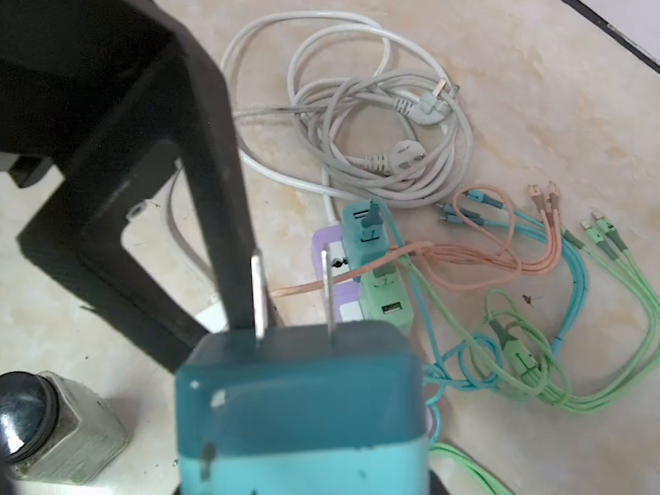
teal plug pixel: (305, 484)
